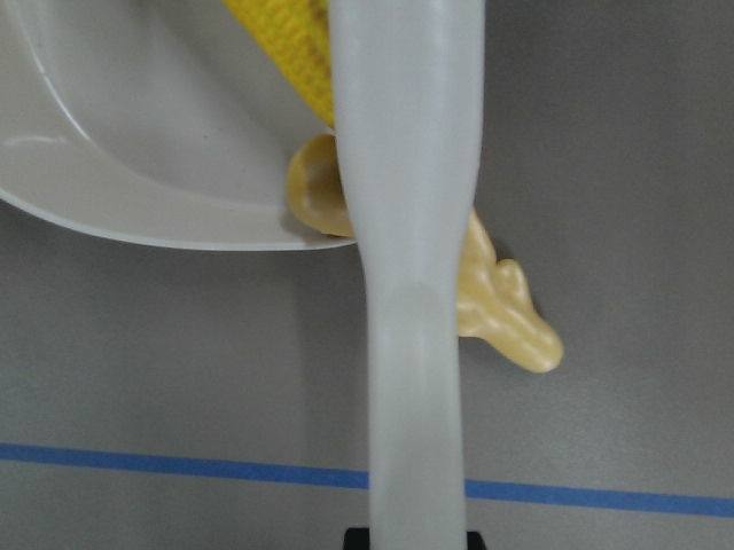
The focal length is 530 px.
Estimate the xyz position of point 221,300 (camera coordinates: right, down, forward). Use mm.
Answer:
(-68, 13, 246)

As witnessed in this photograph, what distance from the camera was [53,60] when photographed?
22.1 centimetres

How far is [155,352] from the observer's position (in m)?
0.257

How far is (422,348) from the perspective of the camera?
4.75 inches

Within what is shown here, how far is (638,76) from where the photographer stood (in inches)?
8.01

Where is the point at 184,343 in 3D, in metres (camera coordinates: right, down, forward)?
(-0.088, 0.034, 0.254)

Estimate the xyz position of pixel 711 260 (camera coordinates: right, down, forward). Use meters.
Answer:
(0.142, -0.005, 0.220)

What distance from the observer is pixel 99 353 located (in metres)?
0.260

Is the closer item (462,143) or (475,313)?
(462,143)

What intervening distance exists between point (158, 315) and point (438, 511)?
0.177 metres

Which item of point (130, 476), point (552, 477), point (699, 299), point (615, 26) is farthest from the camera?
point (130, 476)

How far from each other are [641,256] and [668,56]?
0.256 ft

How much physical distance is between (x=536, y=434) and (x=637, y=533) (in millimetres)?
73

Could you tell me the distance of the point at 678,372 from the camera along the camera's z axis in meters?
0.234

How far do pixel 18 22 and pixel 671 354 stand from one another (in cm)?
30.8

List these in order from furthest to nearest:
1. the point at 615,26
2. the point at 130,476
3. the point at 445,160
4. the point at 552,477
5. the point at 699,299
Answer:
the point at 130,476, the point at 552,477, the point at 699,299, the point at 615,26, the point at 445,160

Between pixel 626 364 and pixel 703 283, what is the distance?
4.7 centimetres

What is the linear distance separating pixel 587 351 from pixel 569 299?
2.6cm

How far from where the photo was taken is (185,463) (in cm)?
27.2

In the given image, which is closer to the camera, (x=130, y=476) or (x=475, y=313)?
(x=475, y=313)

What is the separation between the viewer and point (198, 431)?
0.266 m

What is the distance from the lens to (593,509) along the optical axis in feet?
0.839

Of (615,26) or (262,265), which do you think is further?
(262,265)
